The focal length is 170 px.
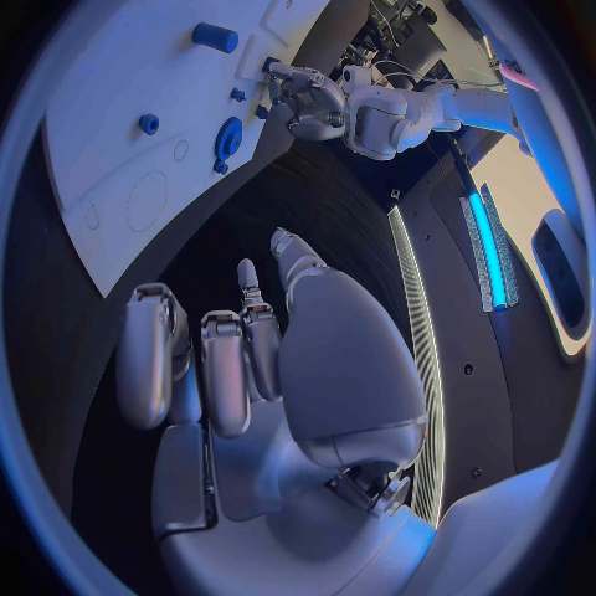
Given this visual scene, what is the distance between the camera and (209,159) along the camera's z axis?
0.684 ft

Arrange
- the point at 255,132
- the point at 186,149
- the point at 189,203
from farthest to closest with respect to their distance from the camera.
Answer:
the point at 255,132, the point at 189,203, the point at 186,149

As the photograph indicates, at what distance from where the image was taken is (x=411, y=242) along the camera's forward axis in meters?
1.636

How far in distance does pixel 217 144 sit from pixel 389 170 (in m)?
2.594

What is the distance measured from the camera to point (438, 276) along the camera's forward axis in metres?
1.188

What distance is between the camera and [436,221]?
137.3 cm

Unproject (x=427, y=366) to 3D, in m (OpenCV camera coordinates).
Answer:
(1.033, 0.429, 1.004)

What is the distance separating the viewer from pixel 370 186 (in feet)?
6.923

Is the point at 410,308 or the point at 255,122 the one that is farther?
the point at 410,308

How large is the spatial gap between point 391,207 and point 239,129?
2.685 metres

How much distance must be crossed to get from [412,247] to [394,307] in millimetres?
799

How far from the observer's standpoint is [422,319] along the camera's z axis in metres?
1.197

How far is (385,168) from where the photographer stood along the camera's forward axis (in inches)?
74.94

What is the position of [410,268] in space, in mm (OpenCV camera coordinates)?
(1251, -248, 1533)

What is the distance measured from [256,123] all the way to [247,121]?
44mm

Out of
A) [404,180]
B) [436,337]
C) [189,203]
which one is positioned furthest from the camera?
[404,180]

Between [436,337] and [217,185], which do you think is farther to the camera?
[436,337]

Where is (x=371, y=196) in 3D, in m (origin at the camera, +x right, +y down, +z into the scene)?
(1.154, -1.196, 2.150)

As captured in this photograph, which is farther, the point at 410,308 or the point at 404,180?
the point at 404,180

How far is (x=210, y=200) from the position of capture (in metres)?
0.316

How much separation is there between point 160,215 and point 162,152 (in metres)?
0.077

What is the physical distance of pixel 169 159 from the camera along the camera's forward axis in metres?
0.133

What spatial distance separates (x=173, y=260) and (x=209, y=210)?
12.5 cm
